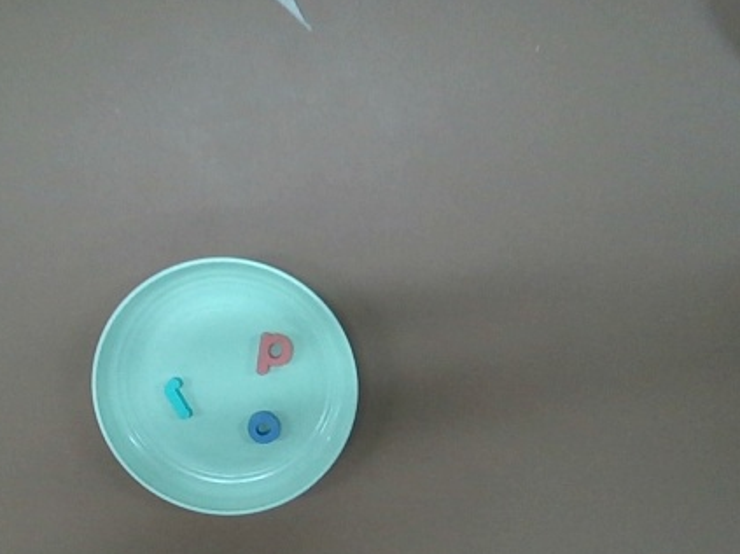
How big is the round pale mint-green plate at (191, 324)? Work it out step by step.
Physical size ≈ 19.7 cm
Opposite edges: (93, 387), (357, 387)
Size in the image = 357 − 93 = 264 px
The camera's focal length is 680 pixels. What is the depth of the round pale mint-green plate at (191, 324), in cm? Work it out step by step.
Distance from the camera = focal length × physical size / size in the image = 680 × 19.7 / 264 = 50.7 cm
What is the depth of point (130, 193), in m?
0.502
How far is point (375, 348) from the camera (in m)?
0.518
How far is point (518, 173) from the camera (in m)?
0.490
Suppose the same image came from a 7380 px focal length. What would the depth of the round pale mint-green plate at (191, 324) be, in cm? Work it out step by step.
Distance from the camera = focal length × physical size / size in the image = 7380 × 19.7 / 264 = 550.7 cm
